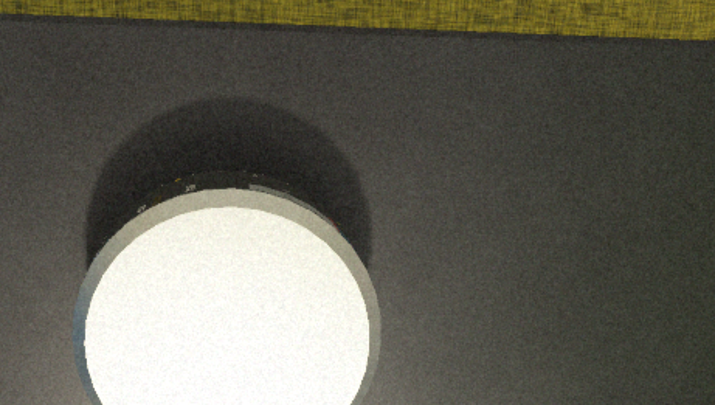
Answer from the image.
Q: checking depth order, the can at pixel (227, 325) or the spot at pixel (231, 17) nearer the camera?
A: can at pixel (227, 325)
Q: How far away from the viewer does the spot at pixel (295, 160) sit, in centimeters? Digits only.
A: 24.3
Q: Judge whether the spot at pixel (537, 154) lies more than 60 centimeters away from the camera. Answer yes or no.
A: No.
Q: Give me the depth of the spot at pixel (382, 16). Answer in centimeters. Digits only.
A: 87.1
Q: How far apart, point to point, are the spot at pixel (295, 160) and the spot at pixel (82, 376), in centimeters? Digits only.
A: 8.7
